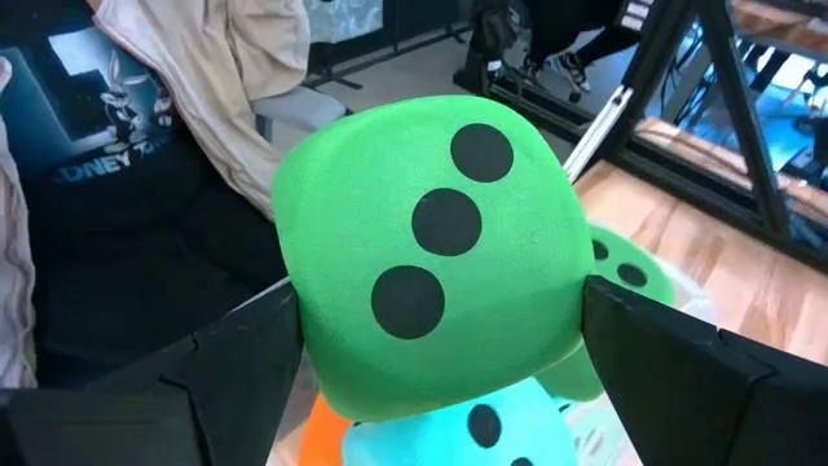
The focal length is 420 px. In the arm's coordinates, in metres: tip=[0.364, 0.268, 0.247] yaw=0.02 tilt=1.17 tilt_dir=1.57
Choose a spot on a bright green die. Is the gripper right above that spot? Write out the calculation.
Bright green die: at (434, 253)
Where the gripper would land: (452, 302)
Error right in the picture: about -0.006 m
Error up in the picture: about 0.004 m
Picture right, in the arm's axes = (cos(yaw), sin(yaw)) = (cos(0.02), sin(0.02)) = (1.000, 0.020)
Picture up, in the arm's axes = (-sin(yaw), cos(yaw)) = (-0.020, 1.000)
Move = error right * picture right + error up * picture up = -0.006 * (1.000, 0.020) + 0.004 * (-0.020, 1.000) = (-0.006, 0.004) m
Target = tip + move = (0.364, 0.268) + (-0.006, 0.004) = (0.358, 0.272) m
Length of the move = sqrt((-0.006)^2 + 0.004^2) = 0.007 m
Lined up (within 0.02 m)? 0.007 < 0.02, so yes
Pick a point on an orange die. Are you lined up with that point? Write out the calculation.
Orange die: at (324, 434)
Where the gripper would land: (452, 302)
Error right in the picture: about -0.056 m
Error up in the picture: about 0.032 m, ignoring height (the point only appears below the landing spot because of the viewpoint)
Picture right, in the arm's axes = (cos(yaw), sin(yaw)) = (cos(0.02), sin(0.02)) = (1.000, 0.020)
Picture up, in the arm's axes = (-sin(yaw), cos(yaw)) = (-0.020, 1.000)
Move = error right * picture right + error up * picture up = -0.056 * (1.000, 0.020) + 0.032 * (-0.020, 1.000) = (-0.057, 0.031) m
Target = tip + move = (0.364, 0.268) + (-0.057, 0.031) = (0.307, 0.299) m
Length of the move = sqrt((-0.057)^2 + 0.031^2) = 0.065 m
Lined up (within 0.02 m)? 0.065 >= 0.02, so no
